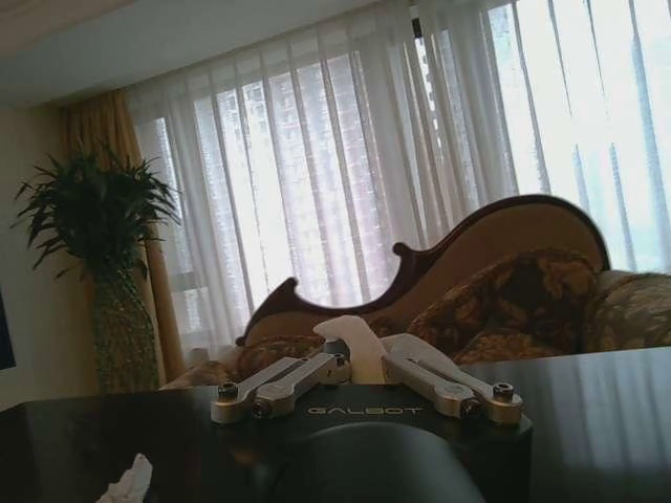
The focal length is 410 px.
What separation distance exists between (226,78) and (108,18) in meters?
0.86

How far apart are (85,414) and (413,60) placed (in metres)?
2.35

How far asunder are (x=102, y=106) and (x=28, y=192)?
73.8 cm

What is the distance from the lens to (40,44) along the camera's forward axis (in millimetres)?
1985

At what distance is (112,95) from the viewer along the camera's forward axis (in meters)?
2.74

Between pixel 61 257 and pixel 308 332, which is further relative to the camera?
pixel 61 257

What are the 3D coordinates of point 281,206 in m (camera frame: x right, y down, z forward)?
(-0.314, -0.304, 2.613)

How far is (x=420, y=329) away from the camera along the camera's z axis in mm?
1544

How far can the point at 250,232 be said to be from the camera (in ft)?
8.79

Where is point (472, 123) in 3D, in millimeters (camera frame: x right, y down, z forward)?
(799, -746, 2311)

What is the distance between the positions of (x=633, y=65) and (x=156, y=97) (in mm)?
2852

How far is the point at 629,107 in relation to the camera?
2.09 meters

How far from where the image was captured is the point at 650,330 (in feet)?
3.28

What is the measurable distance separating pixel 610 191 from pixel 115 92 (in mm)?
3075

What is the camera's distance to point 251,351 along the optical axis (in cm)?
179.1

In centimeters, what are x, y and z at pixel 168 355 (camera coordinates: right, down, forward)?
(-111.7, 69.4, 280.6)

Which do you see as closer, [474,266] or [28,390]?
[474,266]

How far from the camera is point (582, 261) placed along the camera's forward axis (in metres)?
1.42

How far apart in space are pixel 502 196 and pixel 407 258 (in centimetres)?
81.4

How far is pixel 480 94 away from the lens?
7.540 ft

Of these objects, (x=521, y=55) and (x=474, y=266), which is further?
(x=521, y=55)
